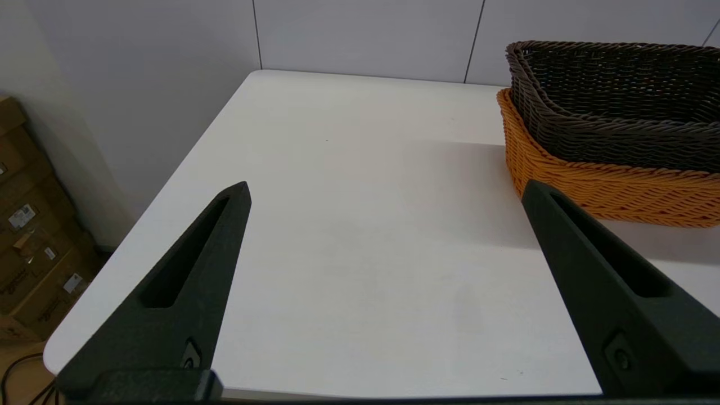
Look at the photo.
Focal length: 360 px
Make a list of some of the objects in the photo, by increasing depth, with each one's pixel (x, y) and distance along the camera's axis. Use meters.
orange wicker basket: [669, 197], 0.388 m
dark brown wicker basket: [633, 104], 0.494 m
brown cardboard box: [17, 150], 0.854 m
brown cardboard box: [17, 185], 0.866 m
brown cardboard box: [23, 216], 0.894 m
brown cardboard box: [22, 266], 0.908 m
brown cardboard box: [36, 317], 0.964 m

